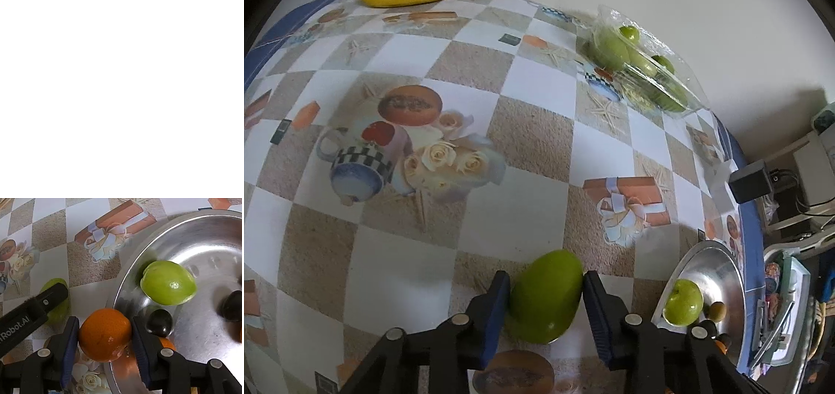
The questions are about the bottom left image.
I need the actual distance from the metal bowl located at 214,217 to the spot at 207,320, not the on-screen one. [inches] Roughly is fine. 4 in
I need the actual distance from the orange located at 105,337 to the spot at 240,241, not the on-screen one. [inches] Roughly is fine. 7 in
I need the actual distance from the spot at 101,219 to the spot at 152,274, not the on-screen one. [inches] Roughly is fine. 5 in
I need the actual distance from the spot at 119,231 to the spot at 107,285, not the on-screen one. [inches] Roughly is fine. 3 in
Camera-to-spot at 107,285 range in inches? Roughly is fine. 7 in
